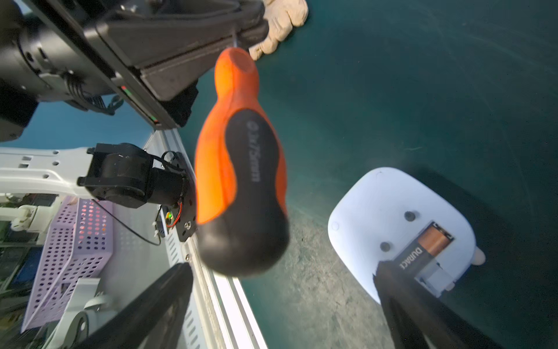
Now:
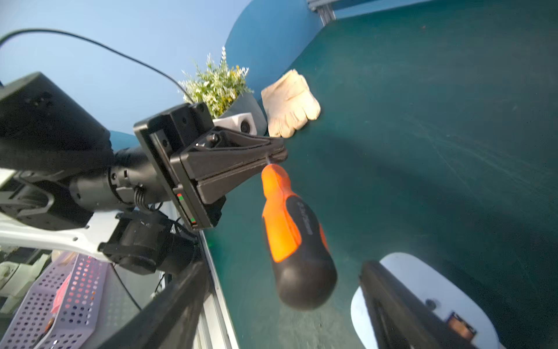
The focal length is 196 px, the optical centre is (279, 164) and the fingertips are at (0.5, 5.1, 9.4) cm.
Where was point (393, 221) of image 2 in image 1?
[382, 135]
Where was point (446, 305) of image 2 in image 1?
[426, 216]
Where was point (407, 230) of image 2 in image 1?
[397, 143]
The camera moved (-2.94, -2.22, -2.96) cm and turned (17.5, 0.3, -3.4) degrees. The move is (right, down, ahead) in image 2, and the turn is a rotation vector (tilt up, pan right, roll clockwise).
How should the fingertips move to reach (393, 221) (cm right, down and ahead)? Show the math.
Match in image 1: (382, 135)
Lens distortion: small, but non-square pixels can throw off triangulation
Estimated depth ~ 24.7 cm
Right of the camera ~ 14.4 cm
Down from the camera ~ 6.8 cm
From the fingertips = (right, down, depth) - fingertips = (14.4, 6.8, 24.7) - (0.5, 5.1, 9.4) = (13.9, 1.7, 15.3) cm
Between the fingers? no
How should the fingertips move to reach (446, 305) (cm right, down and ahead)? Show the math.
Match in image 1: (426, 216)
Lens distortion: small
Corrected for the turn = (426, 216) rotated by (-17.5, -0.3, 3.4) degrees = (441, 298)
Parallax in y = 298 - 305 = -7 px, too small to triangulate
Estimated depth ~ 16.1 cm
Right of the camera ~ 13.7 cm
Down from the camera ~ 10.9 cm
From the fingertips = (right, down, depth) - fingertips = (13.7, 10.9, 16.1) - (0.5, 5.1, 9.4) = (13.2, 5.8, 6.7) cm
Between the fingers? no
